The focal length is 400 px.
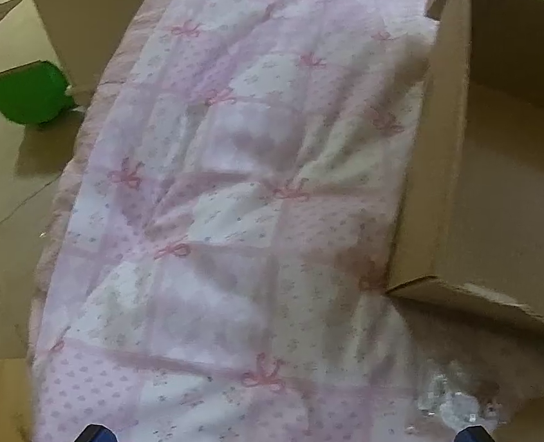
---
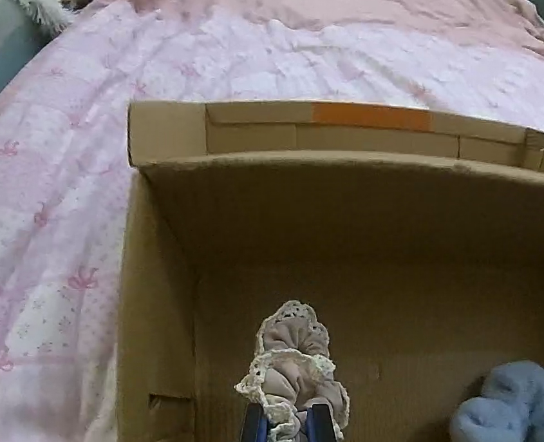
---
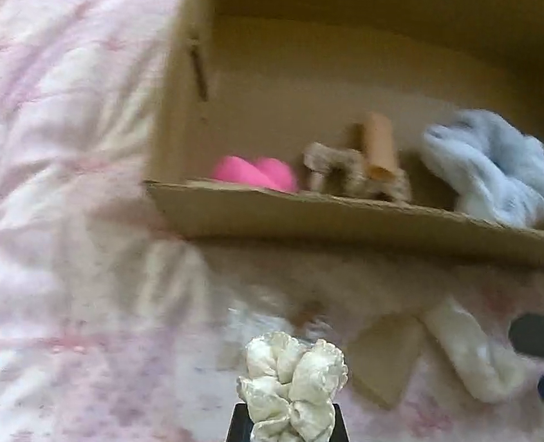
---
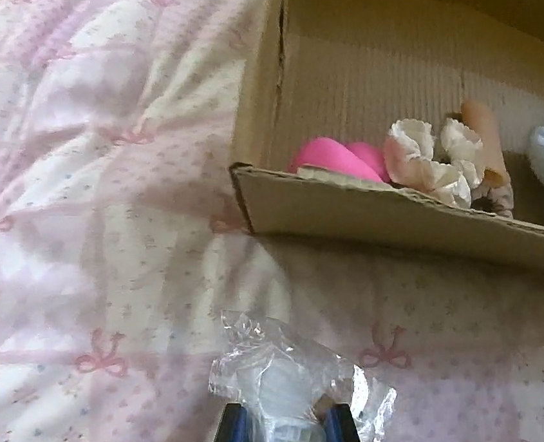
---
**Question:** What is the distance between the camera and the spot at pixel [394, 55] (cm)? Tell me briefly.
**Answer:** Looks like 21.5 centimetres.

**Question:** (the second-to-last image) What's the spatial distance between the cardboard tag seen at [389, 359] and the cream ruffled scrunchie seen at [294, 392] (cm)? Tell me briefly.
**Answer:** I'd say 10.8 centimetres.

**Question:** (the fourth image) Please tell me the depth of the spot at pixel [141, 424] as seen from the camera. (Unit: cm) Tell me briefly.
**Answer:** It's about 13.5 centimetres away.

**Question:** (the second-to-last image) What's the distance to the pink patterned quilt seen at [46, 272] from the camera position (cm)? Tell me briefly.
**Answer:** It's about 20.0 centimetres away.

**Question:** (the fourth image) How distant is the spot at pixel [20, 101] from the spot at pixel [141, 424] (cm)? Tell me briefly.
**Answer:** Just about 21.5 centimetres.

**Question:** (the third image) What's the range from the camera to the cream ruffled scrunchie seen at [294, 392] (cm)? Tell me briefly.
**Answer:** About 9.5 centimetres from the camera.

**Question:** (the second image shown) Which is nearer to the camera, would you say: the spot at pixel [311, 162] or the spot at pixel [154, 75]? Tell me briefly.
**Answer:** That's the spot at pixel [311, 162].

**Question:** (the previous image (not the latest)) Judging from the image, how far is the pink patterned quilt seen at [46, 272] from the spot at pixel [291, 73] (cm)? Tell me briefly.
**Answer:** They're about 20.4 centimetres apart.

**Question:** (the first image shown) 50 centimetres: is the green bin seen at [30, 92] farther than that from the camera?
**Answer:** yes

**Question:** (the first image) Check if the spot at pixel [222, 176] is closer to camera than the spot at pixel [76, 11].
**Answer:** yes

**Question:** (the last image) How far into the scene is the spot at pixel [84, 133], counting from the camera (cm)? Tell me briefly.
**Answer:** I'd say 20.6 centimetres.

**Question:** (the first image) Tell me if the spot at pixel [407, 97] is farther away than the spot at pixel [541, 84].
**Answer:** yes

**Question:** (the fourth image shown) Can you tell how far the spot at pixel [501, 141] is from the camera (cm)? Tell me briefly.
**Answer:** It's roughly 20.4 centimetres from the lens.

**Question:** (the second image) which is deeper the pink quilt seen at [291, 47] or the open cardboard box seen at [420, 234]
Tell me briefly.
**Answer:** The pink quilt sits farther back.

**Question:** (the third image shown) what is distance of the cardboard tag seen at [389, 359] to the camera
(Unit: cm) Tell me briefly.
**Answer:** Roughly 18.6 centimetres from the viewpoint.

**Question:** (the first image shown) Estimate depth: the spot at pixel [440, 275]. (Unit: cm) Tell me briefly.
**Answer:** 13.6 centimetres, roughly.

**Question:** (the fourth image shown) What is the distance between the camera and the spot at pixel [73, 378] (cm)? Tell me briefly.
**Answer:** The spot at pixel [73, 378] sits about 14.3 centimetres away.

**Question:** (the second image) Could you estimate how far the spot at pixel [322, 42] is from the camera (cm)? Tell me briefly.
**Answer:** It's 68.4 centimetres away.

